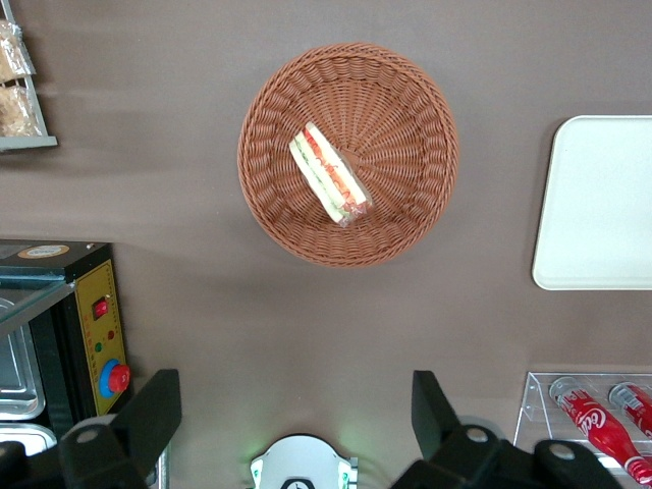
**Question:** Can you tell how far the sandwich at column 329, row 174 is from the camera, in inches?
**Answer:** 19.2 in

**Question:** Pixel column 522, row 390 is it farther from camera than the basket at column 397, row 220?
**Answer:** yep

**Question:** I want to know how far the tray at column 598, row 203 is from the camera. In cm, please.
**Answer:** 59.3 cm

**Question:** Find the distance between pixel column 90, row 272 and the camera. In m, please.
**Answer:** 0.555 m

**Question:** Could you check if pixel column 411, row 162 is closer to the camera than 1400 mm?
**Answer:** yep

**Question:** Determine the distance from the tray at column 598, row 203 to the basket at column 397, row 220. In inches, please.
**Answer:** 12.1 in

